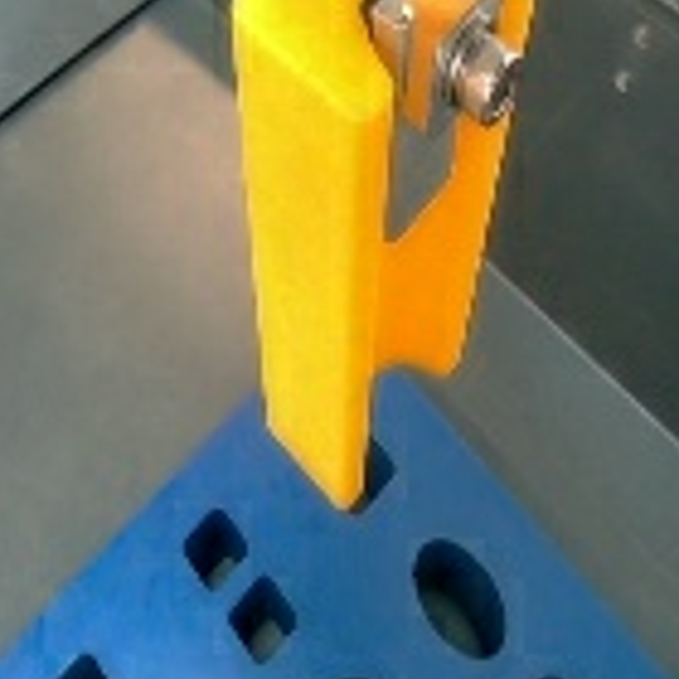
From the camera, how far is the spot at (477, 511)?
The spot at (477, 511) sits about 13.9 inches away.
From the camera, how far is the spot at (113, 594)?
The spot at (113, 594) sits about 13.0 inches away.
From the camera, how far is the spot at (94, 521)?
The spot at (94, 521) sits about 15.5 inches away.
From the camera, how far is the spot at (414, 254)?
The spot at (414, 254) sits about 7.1 inches away.
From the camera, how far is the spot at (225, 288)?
The spot at (225, 288) sits about 18.0 inches away.
